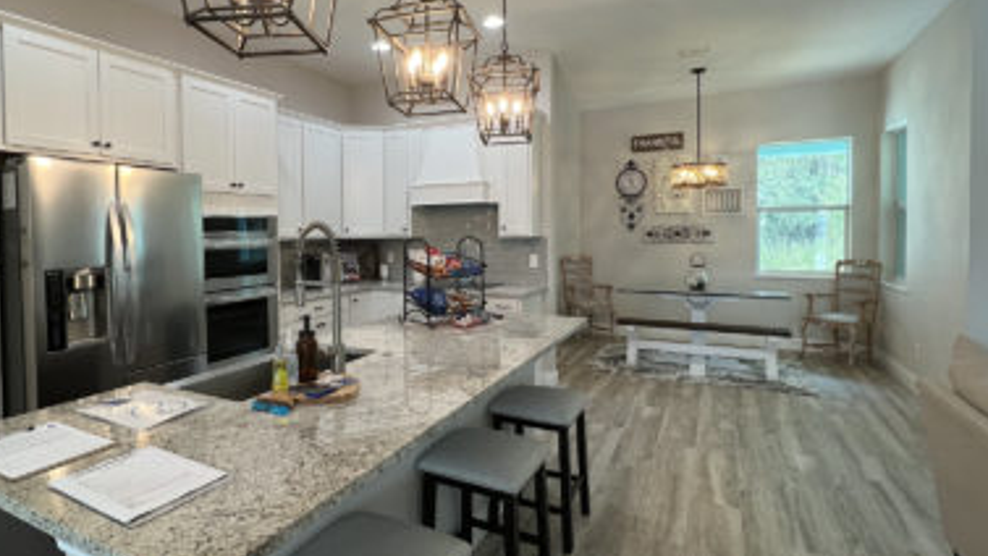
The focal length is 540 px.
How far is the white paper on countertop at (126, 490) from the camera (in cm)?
104.3
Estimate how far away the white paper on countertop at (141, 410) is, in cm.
148.5
